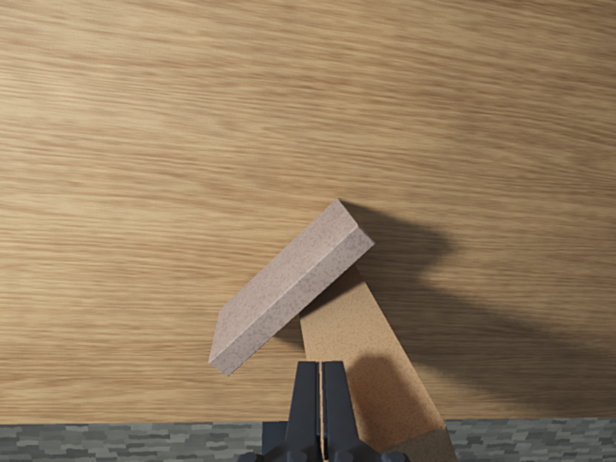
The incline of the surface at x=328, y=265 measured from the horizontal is 0 degrees.
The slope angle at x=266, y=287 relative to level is 90 degrees.
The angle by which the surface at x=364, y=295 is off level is 90 degrees.
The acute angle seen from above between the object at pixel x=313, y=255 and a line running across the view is 44 degrees.
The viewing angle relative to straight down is 21 degrees.
